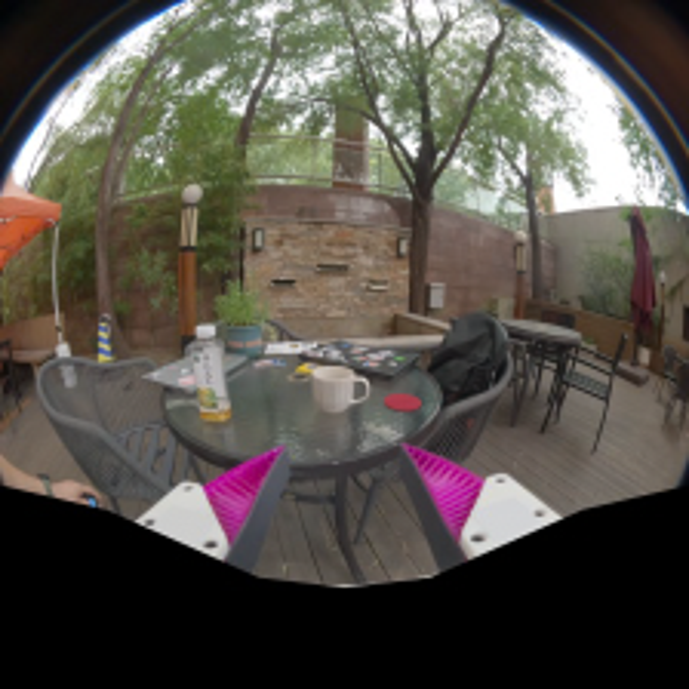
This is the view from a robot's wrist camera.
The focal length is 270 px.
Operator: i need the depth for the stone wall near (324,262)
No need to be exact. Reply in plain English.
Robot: It's roughly 371 cm from the lens.
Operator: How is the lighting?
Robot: Natural daylight, with a bright sky
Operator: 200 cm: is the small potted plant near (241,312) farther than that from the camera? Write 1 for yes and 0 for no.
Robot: 0
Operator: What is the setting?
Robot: An outdoor patio
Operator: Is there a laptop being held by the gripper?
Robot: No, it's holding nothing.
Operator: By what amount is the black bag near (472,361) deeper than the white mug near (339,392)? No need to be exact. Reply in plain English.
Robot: 29 cm behind.
